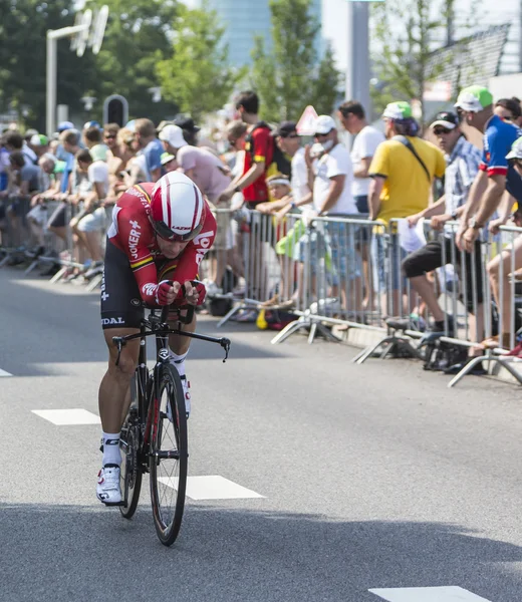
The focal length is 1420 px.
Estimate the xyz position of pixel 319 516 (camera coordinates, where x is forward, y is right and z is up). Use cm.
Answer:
(646, 27, -98)

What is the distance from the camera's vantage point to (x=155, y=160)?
647 inches

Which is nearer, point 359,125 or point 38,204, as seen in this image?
point 359,125

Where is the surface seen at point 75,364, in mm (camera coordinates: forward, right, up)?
(11672, -1521, -523)

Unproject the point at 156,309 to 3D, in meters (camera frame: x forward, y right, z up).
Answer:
(6.19, -0.46, -0.04)

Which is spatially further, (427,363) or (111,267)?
(427,363)

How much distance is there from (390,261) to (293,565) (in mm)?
7058

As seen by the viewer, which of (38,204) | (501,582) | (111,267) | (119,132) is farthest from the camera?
(38,204)

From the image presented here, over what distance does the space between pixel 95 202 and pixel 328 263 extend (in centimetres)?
609

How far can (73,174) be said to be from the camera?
19781 mm

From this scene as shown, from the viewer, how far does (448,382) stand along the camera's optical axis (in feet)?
36.1

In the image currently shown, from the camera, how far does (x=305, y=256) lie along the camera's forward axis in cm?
1373

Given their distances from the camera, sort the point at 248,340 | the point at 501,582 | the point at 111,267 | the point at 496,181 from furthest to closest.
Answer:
the point at 248,340 → the point at 496,181 → the point at 111,267 → the point at 501,582

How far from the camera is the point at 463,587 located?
17.3 feet

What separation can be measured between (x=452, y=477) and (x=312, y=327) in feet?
20.8

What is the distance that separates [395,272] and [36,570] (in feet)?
24.5

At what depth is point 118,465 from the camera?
6410 millimetres

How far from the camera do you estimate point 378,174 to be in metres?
12.5

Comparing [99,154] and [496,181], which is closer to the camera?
[496,181]

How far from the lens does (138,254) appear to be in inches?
240

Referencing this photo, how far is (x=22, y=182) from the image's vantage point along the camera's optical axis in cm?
2211

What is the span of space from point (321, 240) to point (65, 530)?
7794 mm

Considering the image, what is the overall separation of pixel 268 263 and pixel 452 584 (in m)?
9.59
